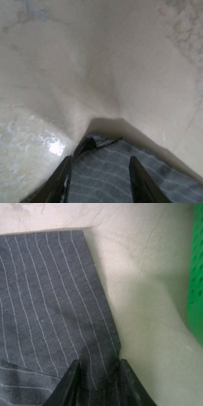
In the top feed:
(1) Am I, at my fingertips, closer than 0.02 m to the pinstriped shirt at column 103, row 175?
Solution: no
